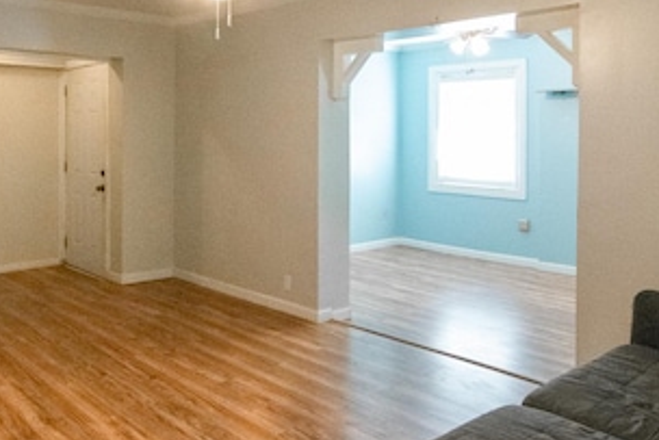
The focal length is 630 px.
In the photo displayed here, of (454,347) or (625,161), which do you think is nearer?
(625,161)

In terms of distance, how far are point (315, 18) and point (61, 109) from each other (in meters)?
3.30

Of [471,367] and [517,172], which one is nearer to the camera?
[471,367]

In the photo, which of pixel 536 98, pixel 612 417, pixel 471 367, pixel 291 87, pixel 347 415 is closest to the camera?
pixel 612 417

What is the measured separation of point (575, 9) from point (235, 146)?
9.16ft

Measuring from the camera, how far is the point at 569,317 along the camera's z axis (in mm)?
5204

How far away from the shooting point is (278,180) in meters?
5.01

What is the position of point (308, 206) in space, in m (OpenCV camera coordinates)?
(-0.18, -0.11, 4.80)

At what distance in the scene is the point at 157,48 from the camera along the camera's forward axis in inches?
221

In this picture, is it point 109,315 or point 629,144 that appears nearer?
point 629,144

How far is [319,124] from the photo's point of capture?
4.68 meters

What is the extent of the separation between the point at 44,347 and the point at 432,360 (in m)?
2.50

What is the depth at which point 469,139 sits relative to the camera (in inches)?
301

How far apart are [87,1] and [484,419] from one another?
4.29 metres

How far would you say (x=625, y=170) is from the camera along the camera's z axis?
345 centimetres

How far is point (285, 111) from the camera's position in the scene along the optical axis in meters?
4.90

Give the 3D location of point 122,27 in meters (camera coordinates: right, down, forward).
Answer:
(-1.86, -1.74, 5.32)

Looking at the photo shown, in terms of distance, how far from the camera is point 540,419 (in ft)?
7.66

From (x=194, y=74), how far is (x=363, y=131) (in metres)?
2.77

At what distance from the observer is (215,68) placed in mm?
5408

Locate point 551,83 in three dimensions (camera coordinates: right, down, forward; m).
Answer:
(2.26, -1.46, 6.97)

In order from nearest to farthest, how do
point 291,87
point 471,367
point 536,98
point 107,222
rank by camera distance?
point 471,367 < point 291,87 < point 107,222 < point 536,98

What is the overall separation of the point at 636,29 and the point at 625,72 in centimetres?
21
